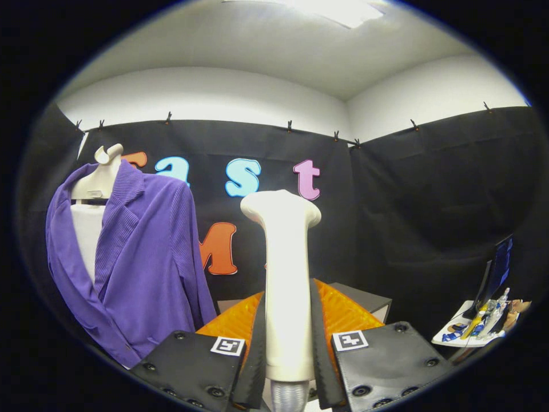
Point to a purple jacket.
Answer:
(142,263)

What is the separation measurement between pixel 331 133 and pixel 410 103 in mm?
943

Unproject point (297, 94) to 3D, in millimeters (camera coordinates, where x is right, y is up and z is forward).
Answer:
(226, 1488, 1805)

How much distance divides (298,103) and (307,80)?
1.801 ft

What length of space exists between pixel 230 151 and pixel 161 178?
0.803 meters

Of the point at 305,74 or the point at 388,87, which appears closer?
the point at 388,87

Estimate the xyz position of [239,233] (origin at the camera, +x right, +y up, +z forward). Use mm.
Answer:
(-187, -163, 969)

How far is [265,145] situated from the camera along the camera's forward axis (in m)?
1.138

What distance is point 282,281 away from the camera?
110 millimetres

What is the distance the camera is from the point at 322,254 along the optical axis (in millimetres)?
1089

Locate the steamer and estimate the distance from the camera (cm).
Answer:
(285, 286), 10.7 cm

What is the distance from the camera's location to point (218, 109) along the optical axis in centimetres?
138.4

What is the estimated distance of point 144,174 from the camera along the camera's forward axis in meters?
0.301

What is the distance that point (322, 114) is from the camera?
6.143 ft

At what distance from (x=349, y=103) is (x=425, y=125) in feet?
5.206

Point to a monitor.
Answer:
(497, 272)

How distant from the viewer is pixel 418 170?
88.4 cm

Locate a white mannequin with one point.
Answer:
(91, 222)

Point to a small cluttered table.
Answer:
(462, 340)

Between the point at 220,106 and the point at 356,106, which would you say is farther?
the point at 356,106

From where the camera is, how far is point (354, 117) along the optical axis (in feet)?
6.377

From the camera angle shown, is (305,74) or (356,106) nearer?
(305,74)
